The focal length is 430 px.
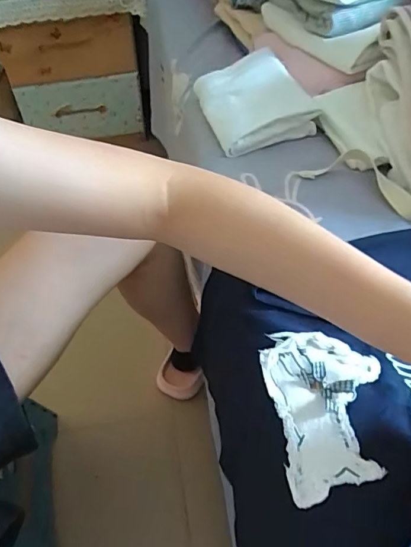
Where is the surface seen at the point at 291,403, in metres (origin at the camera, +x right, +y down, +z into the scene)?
(0.067, 0.103, 0.340)

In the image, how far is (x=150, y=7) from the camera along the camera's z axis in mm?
961

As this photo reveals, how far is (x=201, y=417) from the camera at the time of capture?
769 mm

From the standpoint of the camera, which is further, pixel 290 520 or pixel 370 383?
pixel 290 520

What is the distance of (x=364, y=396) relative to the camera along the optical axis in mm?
335

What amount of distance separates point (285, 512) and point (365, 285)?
339 mm

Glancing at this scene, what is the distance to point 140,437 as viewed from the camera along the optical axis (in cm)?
76.6

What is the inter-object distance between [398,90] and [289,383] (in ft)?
1.150

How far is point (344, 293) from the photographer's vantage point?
0.926 feet

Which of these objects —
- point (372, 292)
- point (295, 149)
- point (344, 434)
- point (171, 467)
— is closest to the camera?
point (372, 292)

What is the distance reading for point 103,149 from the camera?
29.4cm

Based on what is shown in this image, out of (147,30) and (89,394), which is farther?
(147,30)

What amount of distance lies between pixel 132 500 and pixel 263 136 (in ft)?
2.008

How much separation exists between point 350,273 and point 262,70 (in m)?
0.414

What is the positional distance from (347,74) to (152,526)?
0.724 meters

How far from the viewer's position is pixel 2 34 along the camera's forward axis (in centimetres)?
104.4

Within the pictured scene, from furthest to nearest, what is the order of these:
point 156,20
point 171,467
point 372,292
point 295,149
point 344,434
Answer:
point 156,20 → point 171,467 → point 295,149 → point 344,434 → point 372,292

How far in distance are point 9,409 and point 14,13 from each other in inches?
35.31

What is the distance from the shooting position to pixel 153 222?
0.307 m

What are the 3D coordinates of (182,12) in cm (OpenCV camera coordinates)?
(-5.3, -54.3, 93.0)

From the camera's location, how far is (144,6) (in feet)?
3.163

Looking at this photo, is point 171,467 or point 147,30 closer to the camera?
point 171,467

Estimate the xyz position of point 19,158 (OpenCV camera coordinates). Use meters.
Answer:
(-0.113, -0.069, 0.254)
